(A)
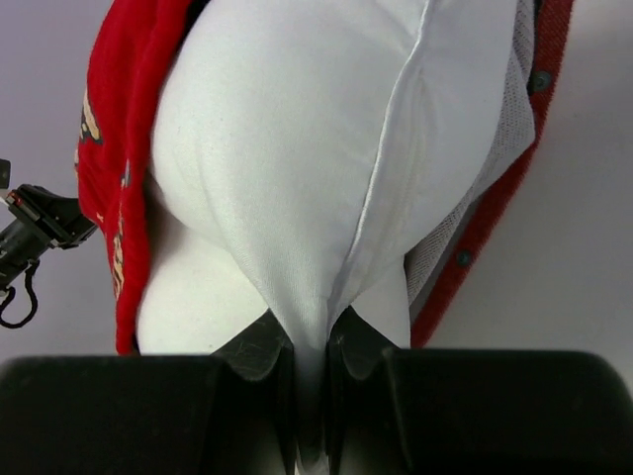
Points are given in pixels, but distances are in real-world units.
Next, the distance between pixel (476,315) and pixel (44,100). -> 0.876 metres
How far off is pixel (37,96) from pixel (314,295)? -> 0.904 metres
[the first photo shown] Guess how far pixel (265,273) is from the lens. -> 0.091 metres
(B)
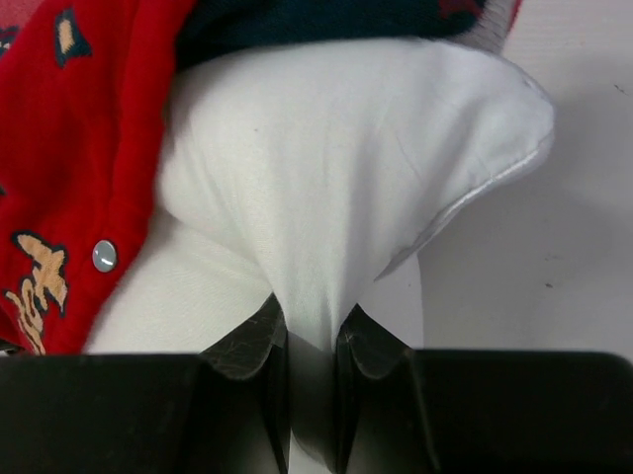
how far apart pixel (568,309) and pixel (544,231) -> 0.047 metres
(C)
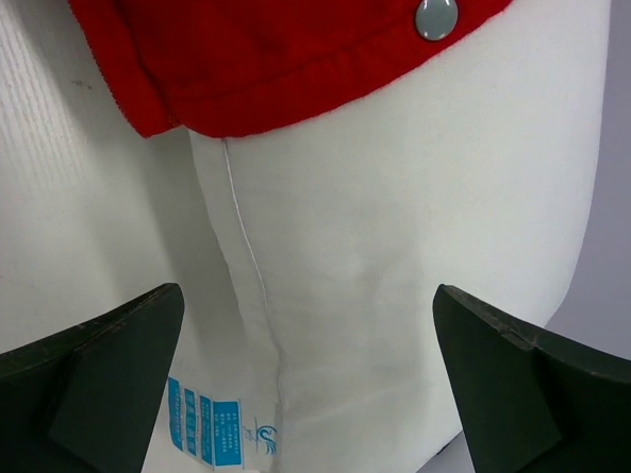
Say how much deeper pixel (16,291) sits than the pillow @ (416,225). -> 0.061 metres
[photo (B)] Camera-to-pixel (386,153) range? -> 0.115 metres
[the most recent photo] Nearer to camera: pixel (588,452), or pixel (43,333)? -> Pixel (588,452)
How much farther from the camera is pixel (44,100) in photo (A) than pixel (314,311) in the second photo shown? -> 0.663 metres
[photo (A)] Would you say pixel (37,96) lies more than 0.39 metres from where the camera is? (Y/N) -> Y
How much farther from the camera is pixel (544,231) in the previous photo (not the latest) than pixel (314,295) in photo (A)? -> 0.141 metres
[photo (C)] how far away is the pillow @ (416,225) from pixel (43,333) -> 0.225 metres
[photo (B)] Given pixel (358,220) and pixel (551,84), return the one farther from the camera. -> Pixel (551,84)
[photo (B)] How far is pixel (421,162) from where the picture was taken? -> 0.115 metres
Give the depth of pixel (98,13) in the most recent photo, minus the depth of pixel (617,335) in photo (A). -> -0.036 metres
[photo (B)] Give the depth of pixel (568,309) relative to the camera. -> 0.221 metres
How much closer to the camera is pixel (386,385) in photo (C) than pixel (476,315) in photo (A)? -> 0.062 metres
